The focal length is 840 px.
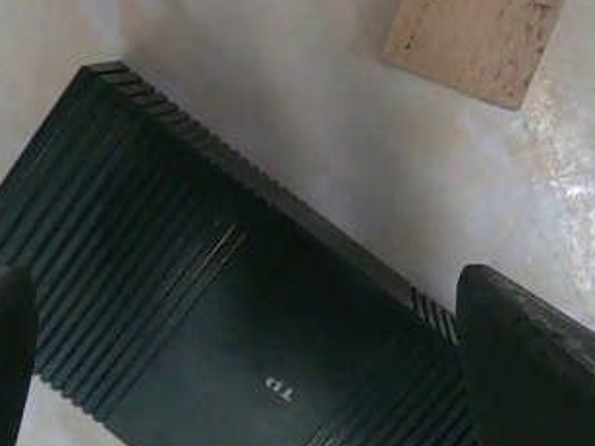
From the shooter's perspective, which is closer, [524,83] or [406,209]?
[524,83]

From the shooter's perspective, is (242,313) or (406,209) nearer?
(242,313)

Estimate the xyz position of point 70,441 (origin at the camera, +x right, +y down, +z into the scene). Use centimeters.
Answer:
(-6.0, 5.7, 22.3)

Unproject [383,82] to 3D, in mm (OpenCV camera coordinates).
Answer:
(20, -34, 199)

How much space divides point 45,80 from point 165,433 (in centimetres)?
9.0

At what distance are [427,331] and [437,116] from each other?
5.2 cm

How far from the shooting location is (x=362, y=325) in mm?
182

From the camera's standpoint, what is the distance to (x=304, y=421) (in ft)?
0.614

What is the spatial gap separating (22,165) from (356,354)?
84mm

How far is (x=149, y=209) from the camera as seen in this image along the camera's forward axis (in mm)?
180

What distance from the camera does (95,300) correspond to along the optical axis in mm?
186

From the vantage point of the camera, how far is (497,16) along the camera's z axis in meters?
0.165

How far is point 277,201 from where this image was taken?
185mm

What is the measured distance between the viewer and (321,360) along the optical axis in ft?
0.605

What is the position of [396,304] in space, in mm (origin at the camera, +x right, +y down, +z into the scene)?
(21, 17, 181)

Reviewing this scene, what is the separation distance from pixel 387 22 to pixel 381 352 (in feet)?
0.251

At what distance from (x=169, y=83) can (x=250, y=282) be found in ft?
0.182

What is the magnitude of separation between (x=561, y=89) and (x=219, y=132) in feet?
0.268

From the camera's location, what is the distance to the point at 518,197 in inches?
7.93

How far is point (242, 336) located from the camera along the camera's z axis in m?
0.184

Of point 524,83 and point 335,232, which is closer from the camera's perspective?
point 524,83
